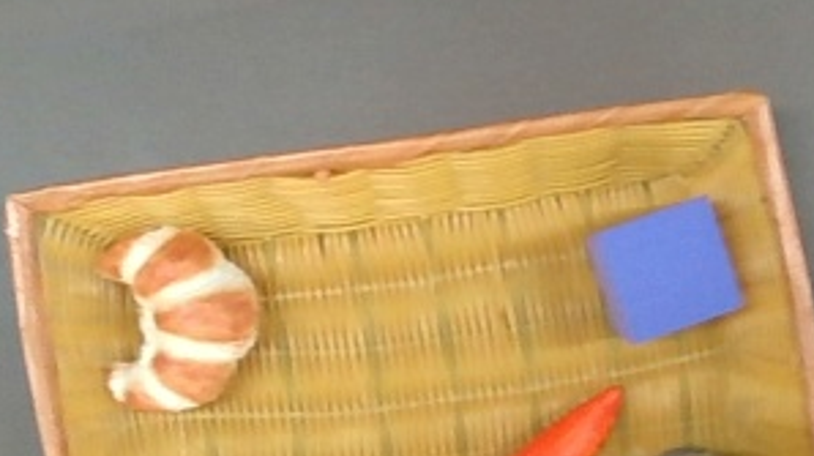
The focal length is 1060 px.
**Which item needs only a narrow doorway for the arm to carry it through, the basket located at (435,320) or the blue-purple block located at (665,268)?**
The blue-purple block

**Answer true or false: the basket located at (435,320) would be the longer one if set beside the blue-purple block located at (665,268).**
True

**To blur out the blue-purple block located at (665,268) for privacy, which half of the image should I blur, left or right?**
Right

